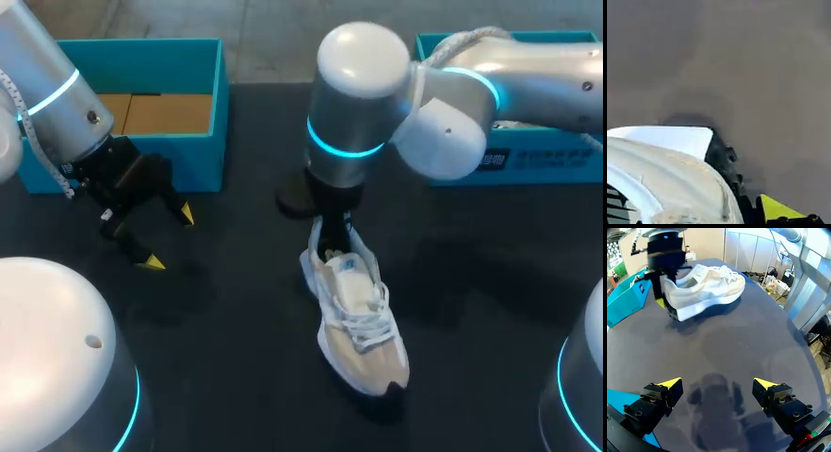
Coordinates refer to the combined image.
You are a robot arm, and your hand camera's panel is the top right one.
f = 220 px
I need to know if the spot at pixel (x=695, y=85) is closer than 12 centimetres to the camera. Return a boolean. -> False
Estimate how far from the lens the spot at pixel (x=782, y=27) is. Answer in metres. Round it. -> 0.22 metres.
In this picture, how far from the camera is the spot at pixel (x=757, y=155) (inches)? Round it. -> 8 inches.
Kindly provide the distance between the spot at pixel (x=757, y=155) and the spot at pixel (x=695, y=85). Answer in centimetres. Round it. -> 9 centimetres.
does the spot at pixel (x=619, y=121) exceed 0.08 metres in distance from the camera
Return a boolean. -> True
